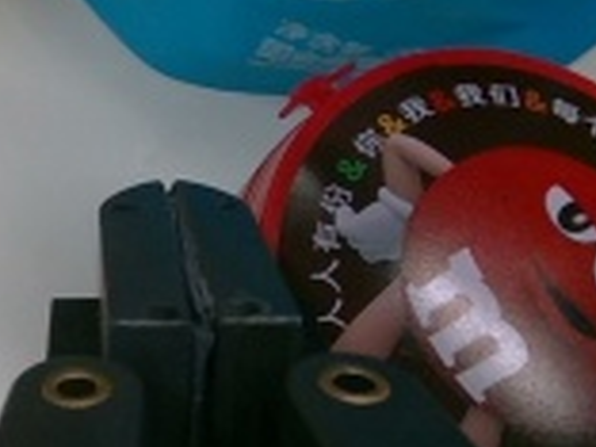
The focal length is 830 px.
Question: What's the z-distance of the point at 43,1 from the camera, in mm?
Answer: 178 mm

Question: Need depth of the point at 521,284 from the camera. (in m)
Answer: 0.10 m

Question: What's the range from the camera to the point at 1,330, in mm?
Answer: 157 mm

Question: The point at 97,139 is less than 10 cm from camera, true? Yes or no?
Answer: no

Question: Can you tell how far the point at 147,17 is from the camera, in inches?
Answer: 7 in

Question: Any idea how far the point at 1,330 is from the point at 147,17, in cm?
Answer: 7 cm

